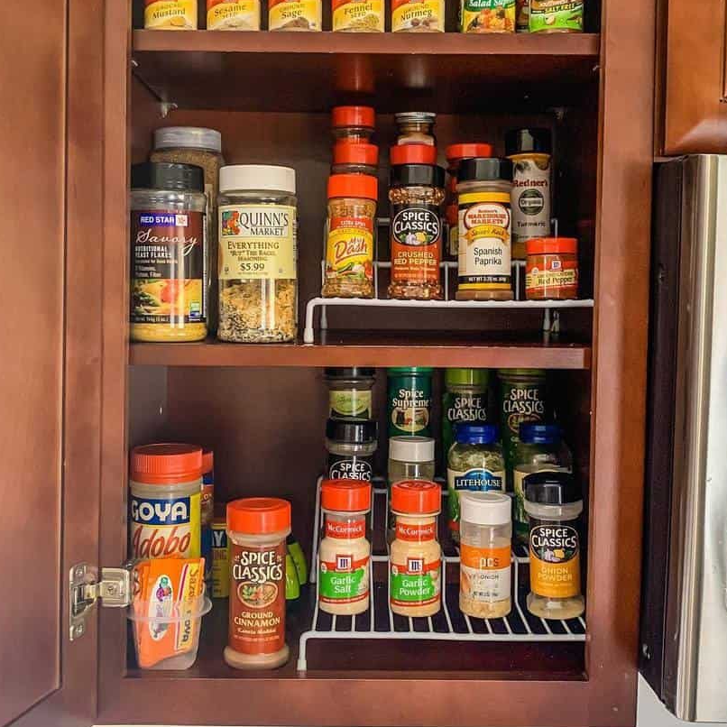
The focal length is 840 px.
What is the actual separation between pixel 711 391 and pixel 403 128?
0.51m

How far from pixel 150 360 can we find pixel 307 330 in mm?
178

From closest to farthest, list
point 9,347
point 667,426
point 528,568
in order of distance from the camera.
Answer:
point 9,347 < point 667,426 < point 528,568

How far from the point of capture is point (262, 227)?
36.3 inches

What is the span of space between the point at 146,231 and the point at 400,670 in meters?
0.54

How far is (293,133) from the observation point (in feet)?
3.89

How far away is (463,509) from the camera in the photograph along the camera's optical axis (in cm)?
98

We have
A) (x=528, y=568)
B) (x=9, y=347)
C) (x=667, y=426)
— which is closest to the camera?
(x=9, y=347)

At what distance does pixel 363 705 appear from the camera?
89cm

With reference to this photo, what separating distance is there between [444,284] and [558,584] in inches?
16.2

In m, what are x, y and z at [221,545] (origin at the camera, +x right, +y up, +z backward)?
(-0.18, -0.23, -1.08)

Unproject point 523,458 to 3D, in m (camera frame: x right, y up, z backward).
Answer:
(0.21, -0.12, -1.09)

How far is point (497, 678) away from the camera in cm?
89

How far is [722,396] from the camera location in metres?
0.79

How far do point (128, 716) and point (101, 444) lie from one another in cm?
28

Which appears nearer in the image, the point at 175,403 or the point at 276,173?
the point at 276,173

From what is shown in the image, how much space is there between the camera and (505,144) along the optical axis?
1.11 meters

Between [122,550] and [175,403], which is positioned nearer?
[122,550]

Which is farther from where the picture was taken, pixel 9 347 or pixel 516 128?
pixel 516 128

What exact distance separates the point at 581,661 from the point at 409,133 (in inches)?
25.9

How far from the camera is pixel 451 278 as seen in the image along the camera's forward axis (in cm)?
116

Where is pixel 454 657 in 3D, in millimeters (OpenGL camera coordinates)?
(100, -324, -940)

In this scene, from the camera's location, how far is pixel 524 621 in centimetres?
99
